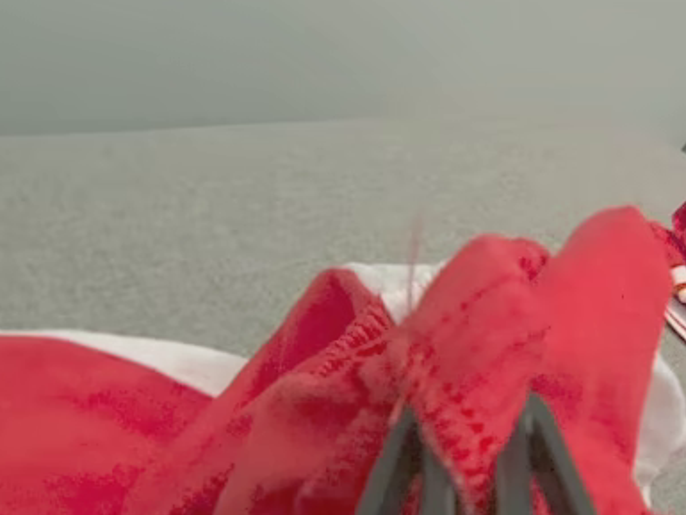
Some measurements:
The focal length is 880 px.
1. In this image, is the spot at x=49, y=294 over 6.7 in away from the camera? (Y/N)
Y
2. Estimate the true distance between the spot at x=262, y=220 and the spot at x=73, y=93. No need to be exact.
15 in
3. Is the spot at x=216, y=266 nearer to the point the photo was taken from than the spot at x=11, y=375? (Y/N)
N
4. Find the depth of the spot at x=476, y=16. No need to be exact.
33 in
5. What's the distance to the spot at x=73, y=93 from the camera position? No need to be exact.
27 in
